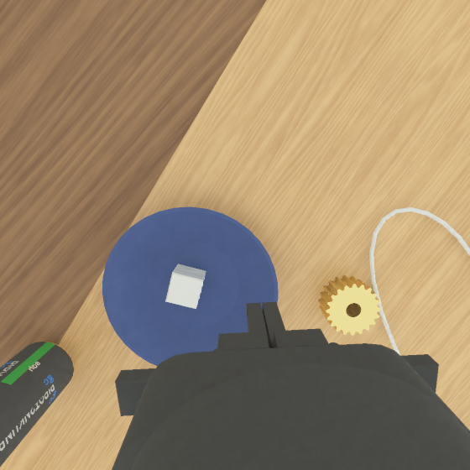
how far in front of the tool tip is the plate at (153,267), along the approach
Give it in cm. Leave out the unit. Answer: 12.1
Which way is the plate, left or right of the gripper jaws? Answer: left
How big is the gap between the gripper tips and the point at (2,225)? Give it in cm. Leave out the unit. Answer: 25.4
The block — how far ahead of the fingertips along the approach axis? Give it in cm. Leave out the unit. Answer: 9.4
What vertical offset, in the gripper frame, lies between the point at (170,354) and the gripper's approach axis? Give it in cm. Leave out the unit. Positive means up. Answer: -9.5
